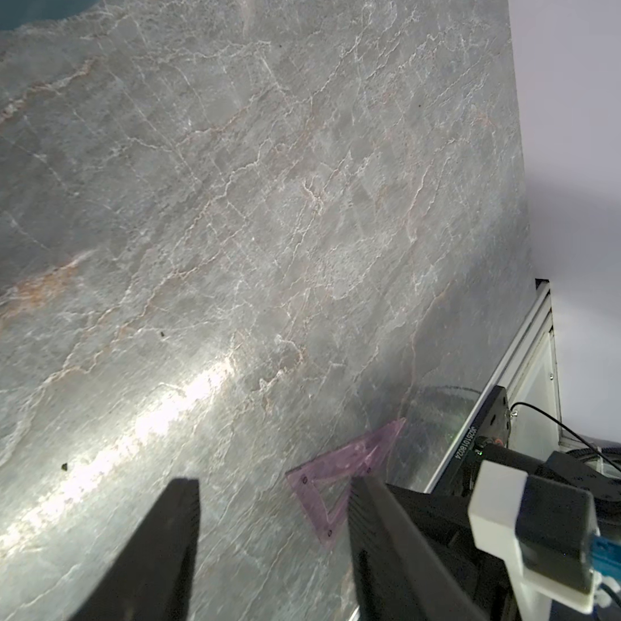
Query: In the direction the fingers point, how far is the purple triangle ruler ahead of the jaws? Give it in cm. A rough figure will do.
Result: about 13 centimetres
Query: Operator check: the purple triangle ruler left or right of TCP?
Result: right
